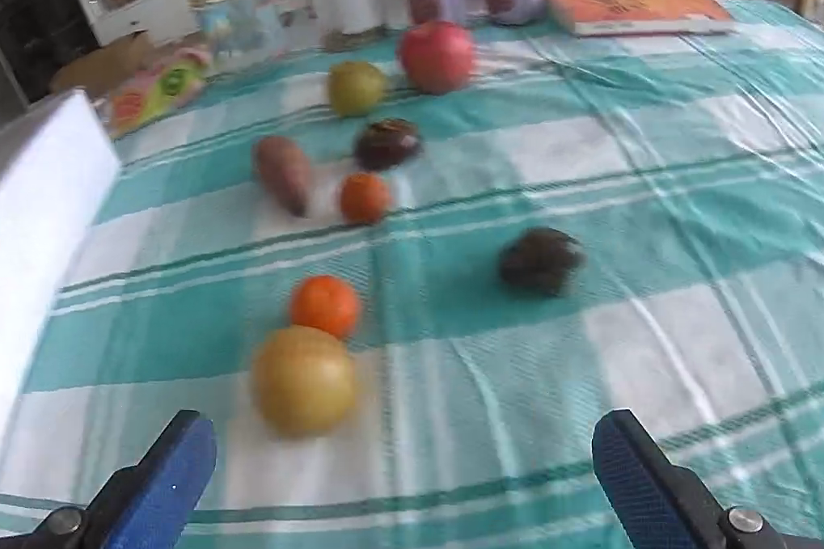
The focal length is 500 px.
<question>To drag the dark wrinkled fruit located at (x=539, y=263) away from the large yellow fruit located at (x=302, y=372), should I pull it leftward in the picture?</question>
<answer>No.</answer>
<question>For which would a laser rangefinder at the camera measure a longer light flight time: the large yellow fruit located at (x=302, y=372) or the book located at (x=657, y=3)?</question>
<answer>The book.</answer>
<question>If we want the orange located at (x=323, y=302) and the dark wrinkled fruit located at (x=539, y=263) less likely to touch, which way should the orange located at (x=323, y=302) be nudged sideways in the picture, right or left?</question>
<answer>Left.</answer>
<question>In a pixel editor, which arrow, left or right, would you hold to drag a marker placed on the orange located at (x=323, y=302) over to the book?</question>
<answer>Right.</answer>
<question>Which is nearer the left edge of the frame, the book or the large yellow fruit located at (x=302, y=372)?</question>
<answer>The large yellow fruit.</answer>
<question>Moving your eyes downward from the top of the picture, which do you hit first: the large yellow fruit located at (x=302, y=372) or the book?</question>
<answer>The book.</answer>
